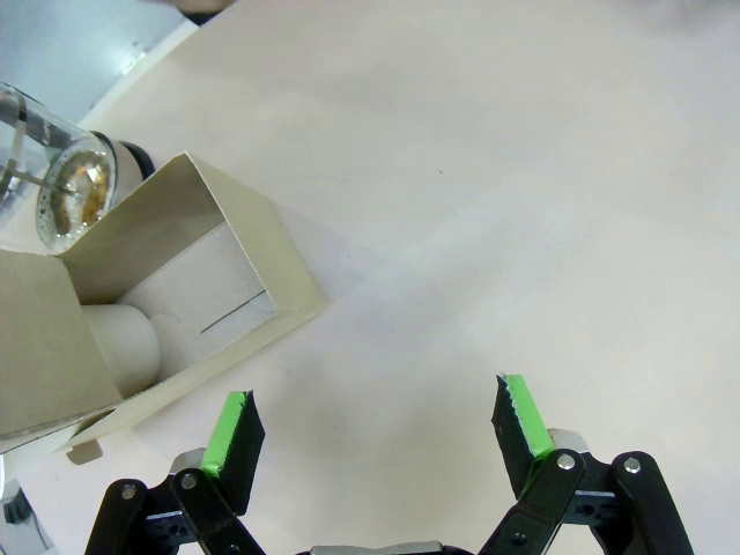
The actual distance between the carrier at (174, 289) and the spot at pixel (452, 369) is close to 19 cm.
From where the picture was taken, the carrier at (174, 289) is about 26 cm away.
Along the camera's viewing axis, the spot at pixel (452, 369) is 24 cm out.
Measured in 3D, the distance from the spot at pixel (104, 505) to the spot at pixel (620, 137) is 32 cm.
